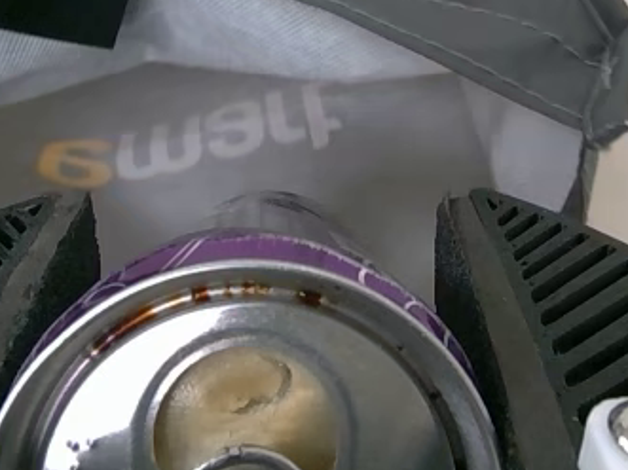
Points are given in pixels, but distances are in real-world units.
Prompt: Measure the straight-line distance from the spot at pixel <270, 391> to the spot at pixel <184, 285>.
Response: 1.5 cm

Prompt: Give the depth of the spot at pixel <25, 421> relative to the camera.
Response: 8.0 cm

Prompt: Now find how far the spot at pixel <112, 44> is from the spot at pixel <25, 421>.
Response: 15.5 cm

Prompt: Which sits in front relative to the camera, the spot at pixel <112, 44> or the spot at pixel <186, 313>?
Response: the spot at pixel <186, 313>

